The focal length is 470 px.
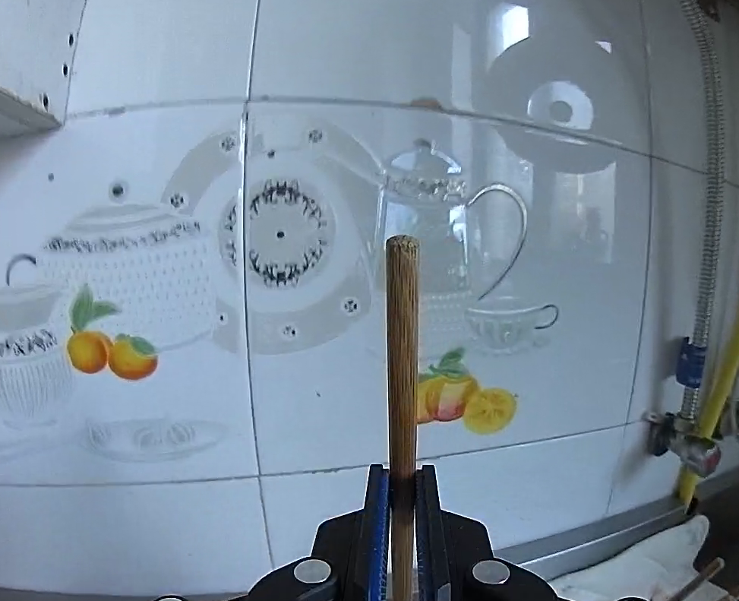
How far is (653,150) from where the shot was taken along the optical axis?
0.348 m

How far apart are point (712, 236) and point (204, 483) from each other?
45.4 centimetres

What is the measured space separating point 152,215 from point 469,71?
0.761ft

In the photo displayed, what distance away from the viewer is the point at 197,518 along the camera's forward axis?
0.978 ft

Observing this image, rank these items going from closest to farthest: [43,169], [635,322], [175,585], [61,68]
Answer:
1. [61,68]
2. [43,169]
3. [175,585]
4. [635,322]

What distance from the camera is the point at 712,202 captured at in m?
0.317

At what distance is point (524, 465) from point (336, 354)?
19.0 cm

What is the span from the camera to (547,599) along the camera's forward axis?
0.064 m

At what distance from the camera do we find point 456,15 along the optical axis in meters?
0.292

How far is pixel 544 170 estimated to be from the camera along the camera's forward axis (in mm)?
325

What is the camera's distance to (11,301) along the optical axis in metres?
0.246

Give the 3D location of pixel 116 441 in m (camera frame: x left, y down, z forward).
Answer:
(0.176, 0.090, 0.277)

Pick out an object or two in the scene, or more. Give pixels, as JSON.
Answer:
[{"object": "wooden chopstick", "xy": [402, 356]}]

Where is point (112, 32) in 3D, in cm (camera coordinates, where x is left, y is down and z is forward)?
(17.1, -18.2, 23.8)

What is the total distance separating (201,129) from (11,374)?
0.684 feet

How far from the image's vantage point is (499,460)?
1.157 ft

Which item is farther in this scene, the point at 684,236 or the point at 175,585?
the point at 684,236

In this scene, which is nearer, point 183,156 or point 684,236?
point 183,156
